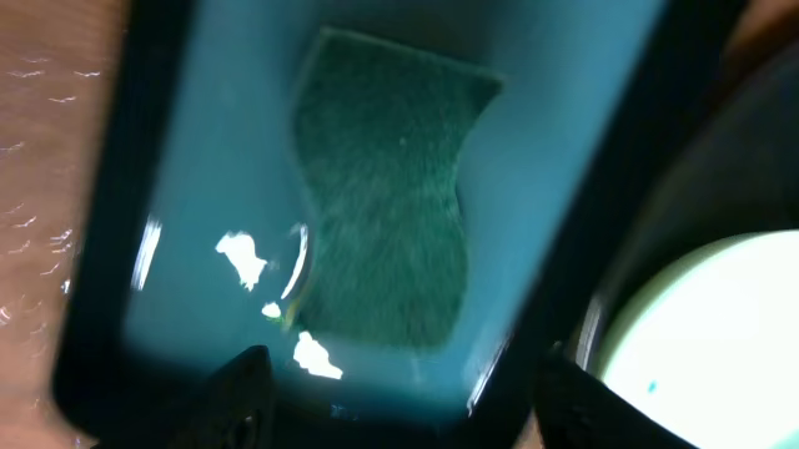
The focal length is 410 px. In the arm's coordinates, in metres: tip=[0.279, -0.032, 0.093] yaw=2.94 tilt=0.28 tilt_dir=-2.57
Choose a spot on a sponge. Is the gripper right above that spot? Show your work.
Sponge: pixel (388, 237)
Where the gripper would land: (360, 249)
Gap right in the picture ≈ 0.012 m
Gap up in the picture ≈ 0.005 m
Picture right, in the arm's axes = (cos(yaw), sin(yaw)) = (cos(2.94), sin(2.94)) = (-0.980, 0.200)
Picture up, in the arm's axes = (-sin(yaw), cos(yaw)) = (-0.200, -0.980)
Move = gap right × picture right + gap up × picture up = 0.012 × (-0.980, 0.200) + 0.005 × (-0.200, -0.980) = (-0.013, -0.002) m
New position = tip + move = (0.279, -0.032) + (-0.013, -0.002) = (0.266, -0.034) m
Distance to move = √((-0.013)² + (-0.002)²) = 0.013 m
Lined up (within 0.02 m)? 0.013 < 0.02, so yes
